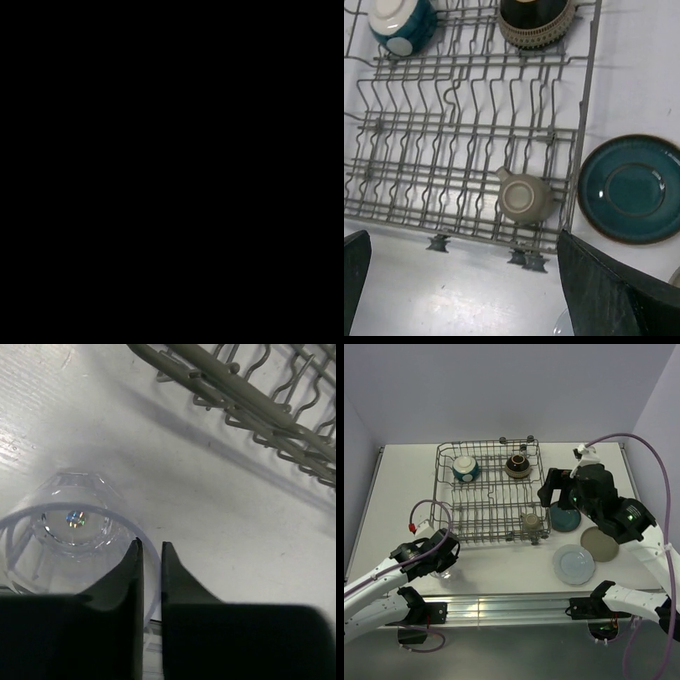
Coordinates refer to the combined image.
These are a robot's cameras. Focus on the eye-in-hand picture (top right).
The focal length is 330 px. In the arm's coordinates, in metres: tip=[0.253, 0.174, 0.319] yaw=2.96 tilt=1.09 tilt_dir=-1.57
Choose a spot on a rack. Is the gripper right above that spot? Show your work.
Rack: pixel (451, 151)
Spot straight below the gripper: (539, 252)
Gap right in the picture: about -0.141 m
Gap up in the picture: about 0.157 m
Picture right, in the arm's axes = (cos(yaw), sin(yaw)) = (cos(2.96), sin(2.96)) = (-0.984, 0.181)
Picture up, in the arm's axes = (-sin(yaw), cos(yaw)) = (-0.181, -0.984)
Move = gap right * picture right + gap up * picture up = -0.141 * (-0.984, 0.181) + 0.157 * (-0.181, -0.984) = (0.110, -0.180) m
Goal = tip + move = (0.253, 0.174) + (0.110, -0.180) = (0.363, -0.006) m
Distance to move = sqrt(0.110^2 + (-0.180)^2) = 0.211 m
Lined up (within 0.02 m)? 0.211 >= 0.02, so no
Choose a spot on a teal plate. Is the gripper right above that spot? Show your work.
Teal plate: pixel (637, 189)
Spot straight below the gripper: (539, 252)
Gap right in the picture: about 0.112 m
Gap up in the picture: about 0.080 m
Picture right, in the arm's axes = (cos(yaw), sin(yaw)) = (cos(2.96), sin(2.96)) = (-0.984, 0.181)
Picture up, in the arm's axes = (-sin(yaw), cos(yaw)) = (-0.181, -0.984)
Move = gap right * picture right + gap up * picture up = 0.112 * (-0.984, 0.181) + 0.080 * (-0.181, -0.984) = (-0.125, -0.058) m
Goal = tip + move = (0.253, 0.174) + (-0.125, -0.058) = (0.128, 0.116) m
Distance to move = sqrt((-0.125)^2 + (-0.058)^2) = 0.138 m
Lined up (within 0.02 m)? 0.138 >= 0.02, so no
